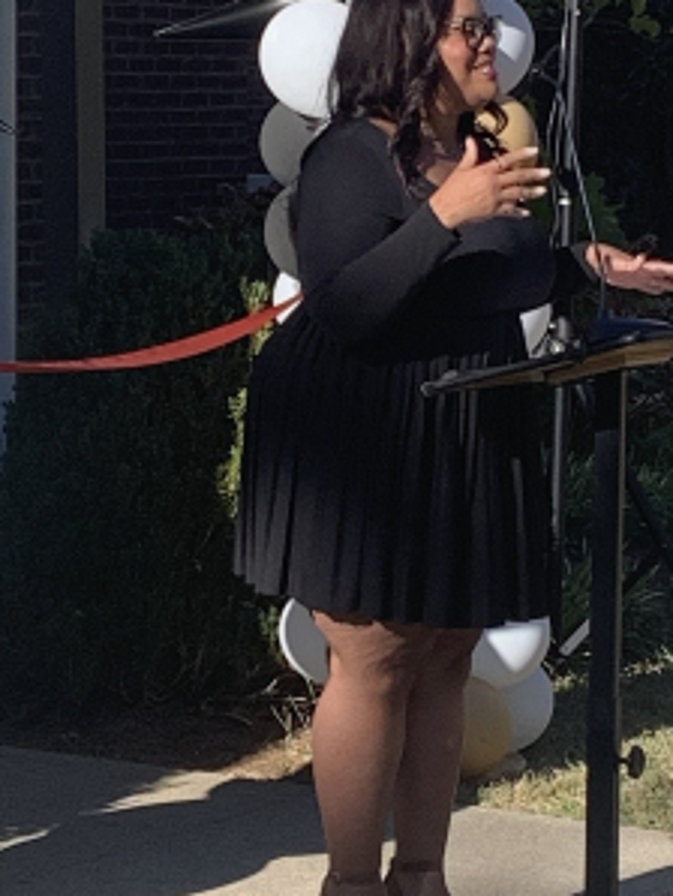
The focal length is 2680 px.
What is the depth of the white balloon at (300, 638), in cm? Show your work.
Edge pixels: (281, 611), (325, 682)
Real size ≈ 20.3 cm
Apparent size = √((325 − 281)² + (682 − 611)²) = 84 px
Depth = focal length × real size / apparent size = 2680 × 20.3 / 84 = 647.7 cm
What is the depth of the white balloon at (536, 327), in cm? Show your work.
Edge pixels: (536, 308), (536, 355)
Real size ≈ 11.6 cm
Apparent size = 355 − 308 = 47 px
Depth = focal length × real size / apparent size = 2680 × 11.6 / 47 = 661.4 cm
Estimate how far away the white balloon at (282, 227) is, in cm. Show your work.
Edge pixels: (284, 187), (286, 273)
Real size ≈ 20.7 cm
Apparent size = √((286 − 284)² + (273 − 187)²) = 86 px
Depth = focal length × real size / apparent size = 2680 × 20.7 / 86 = 645.1 cm
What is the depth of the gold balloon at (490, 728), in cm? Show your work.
Edge pixels: (474, 677), (468, 779)
Real size ≈ 25.4 cm
Apparent size = √((474 − 468)² + (779 − 677)²) = 102 px
Depth = focal length × real size / apparent size = 2680 × 25.4 / 102 = 667.4 cm
